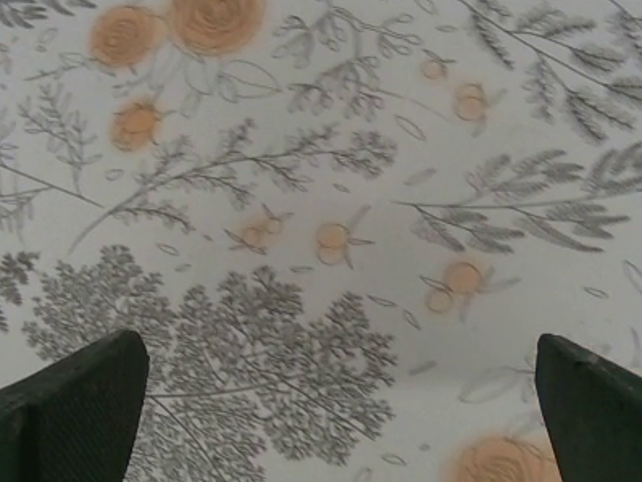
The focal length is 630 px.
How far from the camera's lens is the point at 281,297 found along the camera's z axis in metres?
0.228

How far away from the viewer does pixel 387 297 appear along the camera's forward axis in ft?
0.720

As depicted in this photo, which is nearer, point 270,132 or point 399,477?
point 399,477

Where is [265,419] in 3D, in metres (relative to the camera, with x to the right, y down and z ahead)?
(-0.020, 0.063, 0.222)

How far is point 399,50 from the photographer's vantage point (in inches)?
9.21

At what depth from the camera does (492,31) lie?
22.7 cm

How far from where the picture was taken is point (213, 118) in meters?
0.246

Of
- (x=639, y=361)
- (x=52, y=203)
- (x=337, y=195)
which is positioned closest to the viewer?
(x=639, y=361)

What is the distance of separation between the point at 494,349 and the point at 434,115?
8.5 cm

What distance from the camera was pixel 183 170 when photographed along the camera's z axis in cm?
24.5

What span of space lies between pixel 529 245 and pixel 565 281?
16 mm

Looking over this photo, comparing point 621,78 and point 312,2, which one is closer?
point 621,78

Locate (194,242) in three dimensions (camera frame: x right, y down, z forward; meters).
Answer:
(-0.048, 0.001, 0.239)

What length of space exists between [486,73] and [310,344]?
0.376 feet

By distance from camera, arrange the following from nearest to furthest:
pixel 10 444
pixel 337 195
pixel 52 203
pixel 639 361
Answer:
pixel 10 444
pixel 639 361
pixel 337 195
pixel 52 203

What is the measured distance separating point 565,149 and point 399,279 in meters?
0.072

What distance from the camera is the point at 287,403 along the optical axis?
0.221m

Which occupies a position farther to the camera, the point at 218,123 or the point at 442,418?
the point at 218,123

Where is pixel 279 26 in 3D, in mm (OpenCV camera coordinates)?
(-16, -82, 246)

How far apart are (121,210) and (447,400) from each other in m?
0.142

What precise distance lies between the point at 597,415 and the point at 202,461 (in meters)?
0.156

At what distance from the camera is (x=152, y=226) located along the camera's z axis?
244 millimetres

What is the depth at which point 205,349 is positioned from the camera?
0.231m
